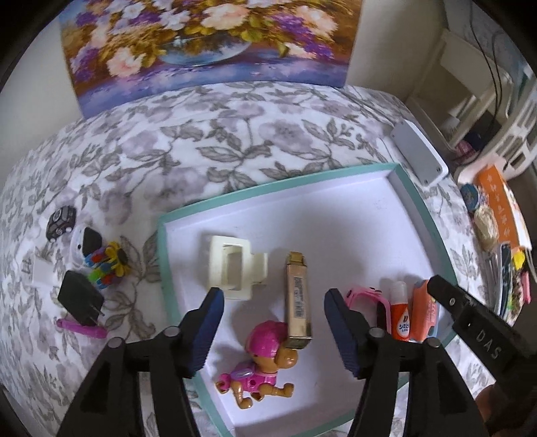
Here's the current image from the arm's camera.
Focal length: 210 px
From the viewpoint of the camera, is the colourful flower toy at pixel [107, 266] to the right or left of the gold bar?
Left.
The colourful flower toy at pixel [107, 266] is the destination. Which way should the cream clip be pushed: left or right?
Left.
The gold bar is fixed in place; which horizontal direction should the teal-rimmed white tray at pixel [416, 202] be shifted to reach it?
Left.
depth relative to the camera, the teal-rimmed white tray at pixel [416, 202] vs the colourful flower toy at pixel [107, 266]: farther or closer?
Farther.
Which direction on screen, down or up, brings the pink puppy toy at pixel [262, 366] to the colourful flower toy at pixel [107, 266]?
Up.
